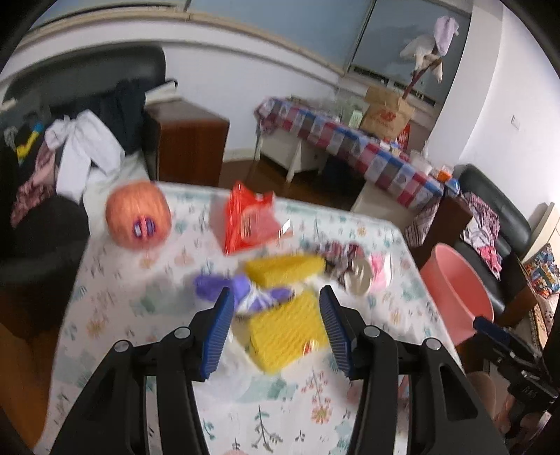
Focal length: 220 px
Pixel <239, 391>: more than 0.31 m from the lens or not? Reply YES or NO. NO
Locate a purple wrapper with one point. <242, 291>
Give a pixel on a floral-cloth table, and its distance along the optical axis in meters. <116, 315>, 0.152 m
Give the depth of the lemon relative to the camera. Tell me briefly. I don't see any lemon in this image.
